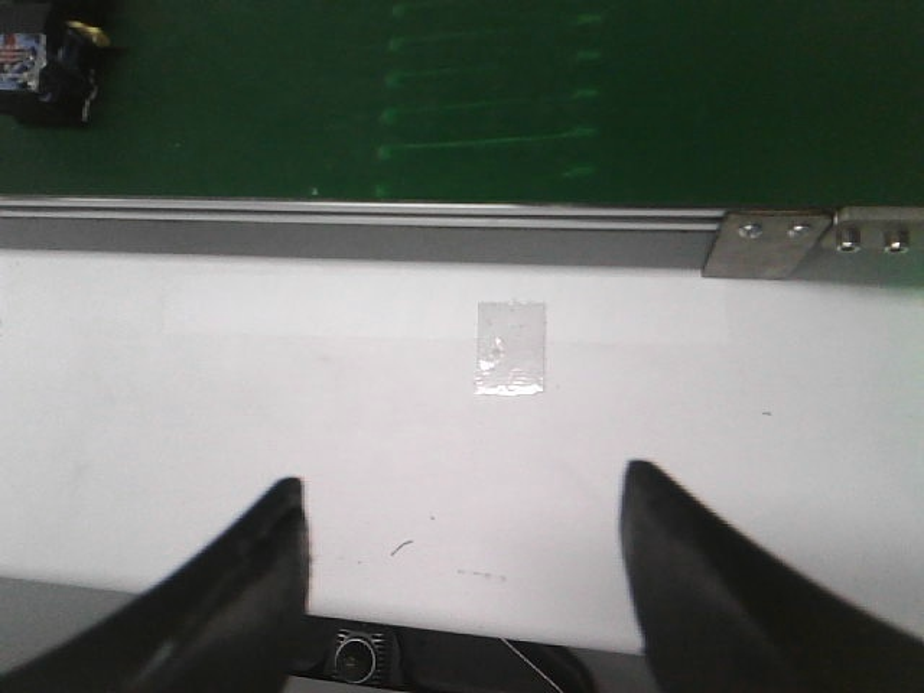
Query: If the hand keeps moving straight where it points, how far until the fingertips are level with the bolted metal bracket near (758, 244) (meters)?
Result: 0.158 m
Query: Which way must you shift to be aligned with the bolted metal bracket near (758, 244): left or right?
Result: right
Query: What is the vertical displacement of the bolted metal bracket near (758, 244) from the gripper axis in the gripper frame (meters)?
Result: up 0.008 m
